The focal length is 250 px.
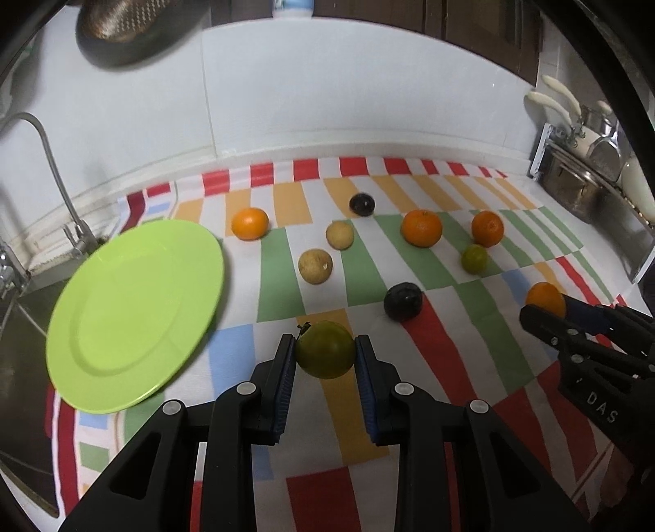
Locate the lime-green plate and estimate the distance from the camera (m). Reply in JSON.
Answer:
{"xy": [135, 295], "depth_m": 0.190}

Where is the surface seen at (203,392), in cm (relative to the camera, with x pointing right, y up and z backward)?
(-8.0, -7.6, -14.1)

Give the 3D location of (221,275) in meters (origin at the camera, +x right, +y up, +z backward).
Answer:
(-0.081, 0.002, -0.187)

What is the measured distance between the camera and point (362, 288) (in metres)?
0.205

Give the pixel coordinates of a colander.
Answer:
(122, 29)

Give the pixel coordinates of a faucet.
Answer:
(49, 163)

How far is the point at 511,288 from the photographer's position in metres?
0.204

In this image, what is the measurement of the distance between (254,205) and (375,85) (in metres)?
0.261

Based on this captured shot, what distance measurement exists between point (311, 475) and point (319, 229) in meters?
0.220

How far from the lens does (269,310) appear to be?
189 millimetres

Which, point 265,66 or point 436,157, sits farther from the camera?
point 436,157

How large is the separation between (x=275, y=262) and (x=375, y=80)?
0.316 metres

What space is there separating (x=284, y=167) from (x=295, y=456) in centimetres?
35.0

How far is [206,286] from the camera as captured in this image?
0.184 m

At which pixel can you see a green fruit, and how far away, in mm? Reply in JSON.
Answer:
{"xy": [325, 349], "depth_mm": 106}

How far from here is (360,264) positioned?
0.734ft

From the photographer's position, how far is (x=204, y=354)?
16.0 cm

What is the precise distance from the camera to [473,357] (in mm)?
158

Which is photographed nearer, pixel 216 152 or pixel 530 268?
pixel 530 268

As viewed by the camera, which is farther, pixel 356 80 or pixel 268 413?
pixel 356 80

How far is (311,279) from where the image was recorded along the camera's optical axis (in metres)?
0.198
